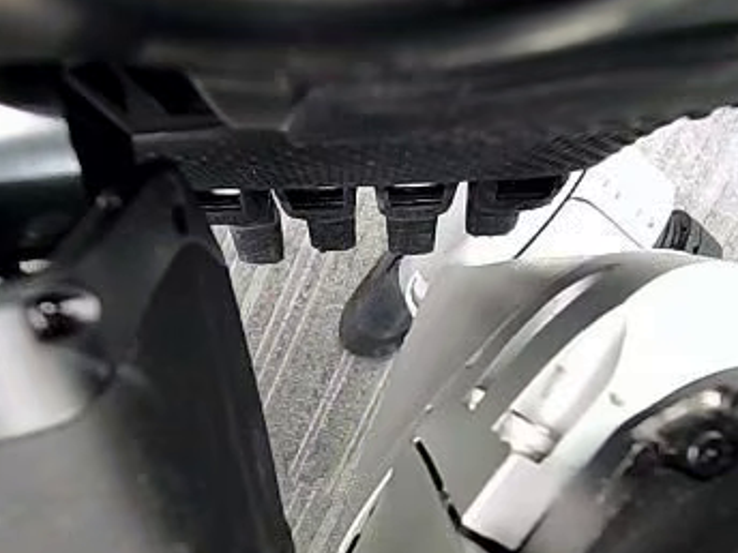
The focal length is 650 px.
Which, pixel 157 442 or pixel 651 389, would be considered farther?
pixel 651 389

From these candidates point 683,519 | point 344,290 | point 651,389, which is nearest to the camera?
point 683,519

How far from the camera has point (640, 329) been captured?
100 millimetres

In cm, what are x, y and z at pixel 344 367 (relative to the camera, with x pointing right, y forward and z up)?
(-2.5, 62.7, -9.0)

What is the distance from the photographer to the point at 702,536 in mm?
69

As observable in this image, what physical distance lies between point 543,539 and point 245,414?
49mm

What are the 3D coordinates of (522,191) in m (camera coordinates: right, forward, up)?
(0.025, 0.112, 0.014)

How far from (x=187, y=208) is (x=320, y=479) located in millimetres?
605

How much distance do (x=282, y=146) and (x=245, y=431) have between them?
35 millimetres

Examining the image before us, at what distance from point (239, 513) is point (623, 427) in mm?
59

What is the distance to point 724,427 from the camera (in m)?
0.080

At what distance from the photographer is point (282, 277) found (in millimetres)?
633

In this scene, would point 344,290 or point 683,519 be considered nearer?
point 683,519

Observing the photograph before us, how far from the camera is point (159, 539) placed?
5.0 centimetres

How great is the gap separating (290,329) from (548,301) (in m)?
0.518

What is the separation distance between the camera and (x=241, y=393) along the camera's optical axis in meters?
0.065

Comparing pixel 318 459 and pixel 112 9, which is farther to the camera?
pixel 318 459

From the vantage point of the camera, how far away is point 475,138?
3.01 inches

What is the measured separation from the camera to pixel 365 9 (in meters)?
0.049

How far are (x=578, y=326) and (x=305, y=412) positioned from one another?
0.552 meters

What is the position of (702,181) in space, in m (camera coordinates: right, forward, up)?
(0.286, 0.582, 0.079)

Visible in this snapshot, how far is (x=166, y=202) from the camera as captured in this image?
0.061 m

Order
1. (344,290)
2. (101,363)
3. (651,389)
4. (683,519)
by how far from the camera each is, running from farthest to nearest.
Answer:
1. (344,290)
2. (651,389)
3. (683,519)
4. (101,363)
